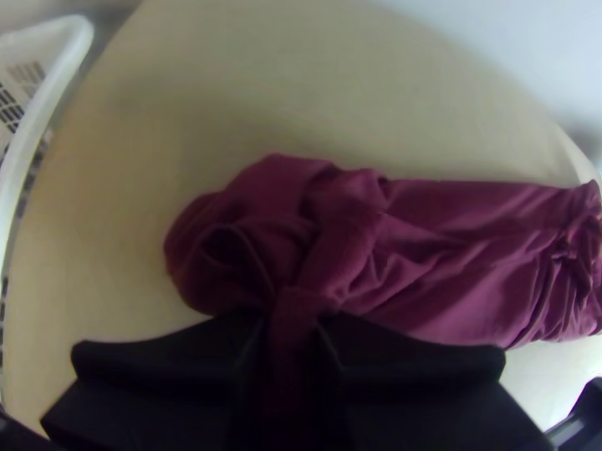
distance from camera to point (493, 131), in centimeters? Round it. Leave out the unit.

26

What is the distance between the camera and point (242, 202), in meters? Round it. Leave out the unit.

0.12

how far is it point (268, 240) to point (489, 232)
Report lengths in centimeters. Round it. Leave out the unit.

19

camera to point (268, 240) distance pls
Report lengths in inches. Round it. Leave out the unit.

4

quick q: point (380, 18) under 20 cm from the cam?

no

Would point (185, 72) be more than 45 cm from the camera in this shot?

no

